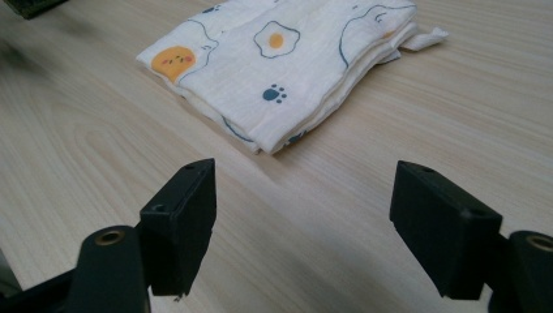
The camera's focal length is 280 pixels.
Checking: how far is pixel 493,170 from my camera right now? Round it. Answer: approx. 0.14 m
Let me know the depth of pixel 318,148. Round it. Answer: approx. 0.16 m
How far off is pixel 41,175 from whoever took this picture? Round it. Answer: approx. 0.18 m
pixel 125,189 further from lens than pixel 312,300
Write 1 for yes and 0 for no. Answer: 1
In this photo, does pixel 292,72 lie less than 0.12 m from the point the shot was taken from? Write 1 for yes and 0 for no. Answer: 0
